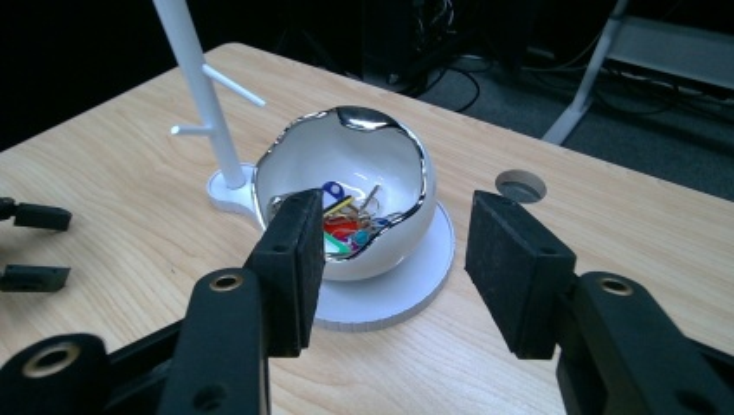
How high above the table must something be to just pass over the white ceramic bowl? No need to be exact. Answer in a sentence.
Measured up from the table, the highest point of the white ceramic bowl is at 118 millimetres.
